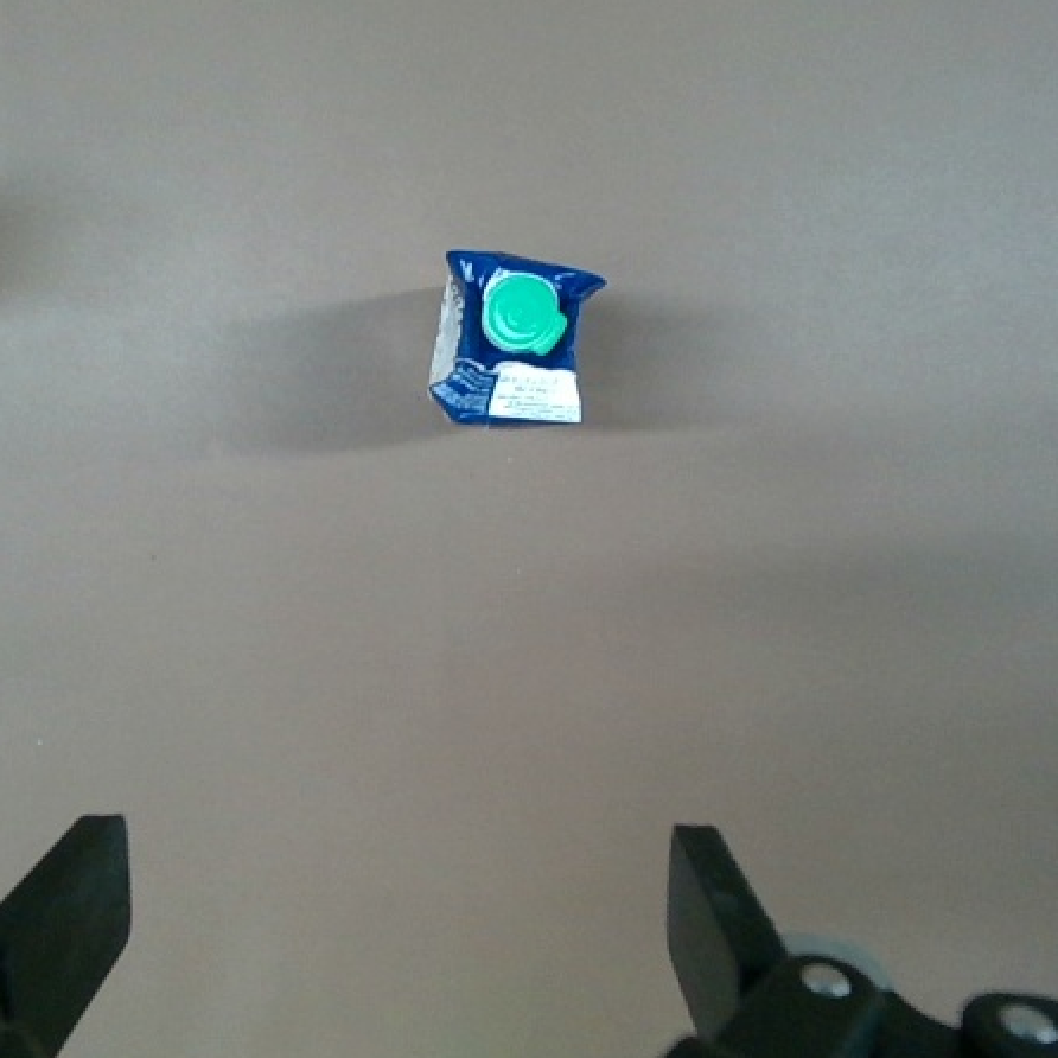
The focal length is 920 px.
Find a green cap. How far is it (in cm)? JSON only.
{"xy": [520, 311], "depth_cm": 38.0}
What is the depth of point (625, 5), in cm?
54.7
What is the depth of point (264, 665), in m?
0.620
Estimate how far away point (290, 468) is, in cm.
59.6
